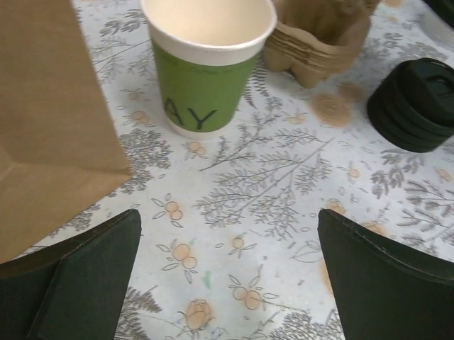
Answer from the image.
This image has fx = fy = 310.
Please report the left/right offset of the brown pulp cup carrier at (313, 46) from the gripper. [inches]
=> 2.8 to the right
Should the TCP slide left or right to align with the brown bag at (29, 159)?
=> left
Is the brown bag at (29, 159) beyond where the jaws end up after a 3 in advance along their pointing direction? Return a boolean.
=> False
Is the brown pulp cup carrier at (313, 46) beyond where the jaws end up after a 10 in advance along their pointing direction? Return a boolean.
=> False
